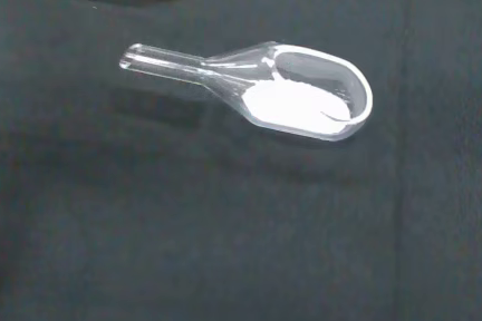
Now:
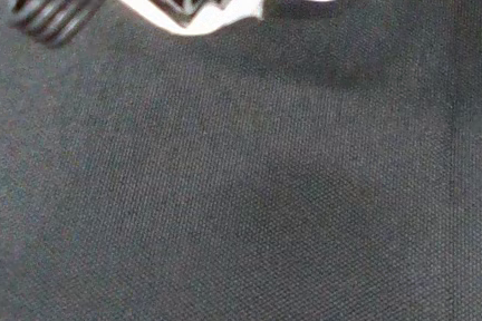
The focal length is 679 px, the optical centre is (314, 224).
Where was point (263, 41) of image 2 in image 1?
[300, 160]
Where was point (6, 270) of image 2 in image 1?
[177, 280]
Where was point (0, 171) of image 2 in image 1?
[168, 229]
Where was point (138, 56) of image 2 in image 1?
[234, 167]
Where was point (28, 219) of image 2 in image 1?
[185, 254]
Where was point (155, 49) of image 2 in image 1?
[243, 163]
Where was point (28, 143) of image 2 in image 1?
[181, 214]
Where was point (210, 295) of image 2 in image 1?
[279, 295]
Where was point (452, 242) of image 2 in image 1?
[398, 271]
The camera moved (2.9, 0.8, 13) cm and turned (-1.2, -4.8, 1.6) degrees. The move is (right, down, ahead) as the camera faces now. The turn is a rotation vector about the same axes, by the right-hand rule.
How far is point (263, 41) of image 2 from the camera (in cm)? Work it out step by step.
Match in image 1: (300, 160)
Lens distortion: small
With the camera's turn undone = (300, 160) rotated by (1.2, 4.8, -1.6) degrees = (355, 145)
Disparity in y = 145 − 41 = 104 px
Pixels from centre = 145 − 224 = -79 px
Depth = (focal length × move down − pixels from centre × move ahead) / disparity = (679 × 0.8 − (-79) × 13) / 104 = (543.2 − (-1027)) / 104 = 1570.2 / 104 = 15.1 cm
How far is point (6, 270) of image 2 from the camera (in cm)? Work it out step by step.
Match in image 1: (177, 280)
Lens distortion: small
With the camera's turn undone = (177, 280) rotated by (1.2, 4.8, -1.6) degrees = (237, 268)
Disparity in x = 237 − 6 = 231 px
Pixels from centre = 237 − 314 = -77 px
Depth = (focal length × move right − pixels from centre × move ahead) / disparity = (679 × 2.9 − (-77) × 13) / 231 = (1969.1 − (-1001)) / 231 = 2970.1 / 231 = 12.9 cm
